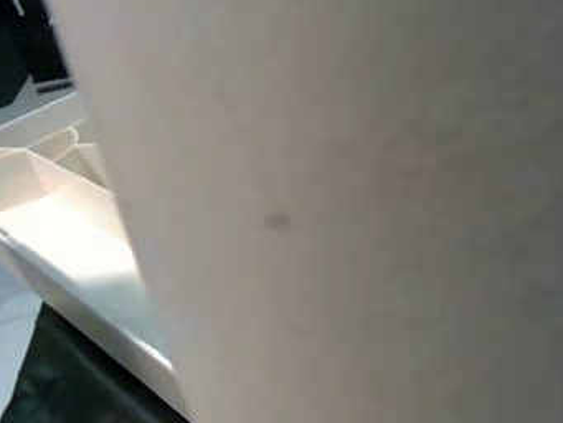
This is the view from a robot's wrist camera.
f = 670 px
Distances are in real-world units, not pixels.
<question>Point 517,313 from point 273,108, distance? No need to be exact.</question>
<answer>2 centimeters</answer>
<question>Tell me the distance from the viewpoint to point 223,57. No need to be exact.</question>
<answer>That's 5 centimeters.</answer>
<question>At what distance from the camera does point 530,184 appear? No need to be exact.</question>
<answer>Roughly 4 centimeters from the viewpoint.</answer>
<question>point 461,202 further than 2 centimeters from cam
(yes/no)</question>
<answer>Yes.</answer>
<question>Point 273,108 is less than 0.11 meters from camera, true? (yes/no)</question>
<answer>Yes.</answer>
